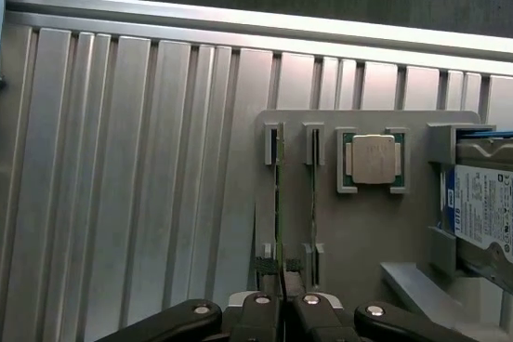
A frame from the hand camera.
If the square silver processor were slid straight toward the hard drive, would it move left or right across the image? Right.
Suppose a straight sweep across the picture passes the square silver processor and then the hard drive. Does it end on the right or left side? Right.
